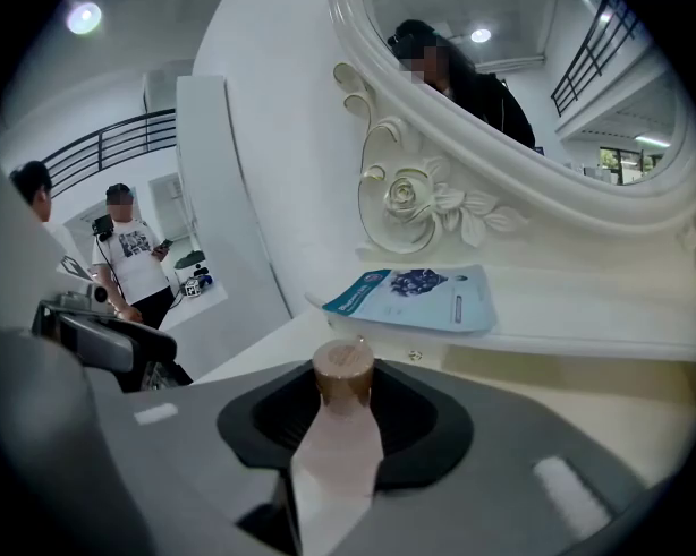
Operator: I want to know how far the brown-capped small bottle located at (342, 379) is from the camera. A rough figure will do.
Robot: Roughly 79 millimetres from the viewpoint.
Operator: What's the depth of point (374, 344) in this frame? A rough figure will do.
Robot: It's 173 millimetres away.
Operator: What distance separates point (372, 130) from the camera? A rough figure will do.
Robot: Depth: 183 millimetres.
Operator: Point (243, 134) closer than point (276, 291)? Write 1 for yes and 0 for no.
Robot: 1
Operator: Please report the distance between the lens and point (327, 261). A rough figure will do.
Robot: About 466 millimetres from the camera.
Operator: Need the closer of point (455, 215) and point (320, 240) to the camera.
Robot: It's point (455, 215).
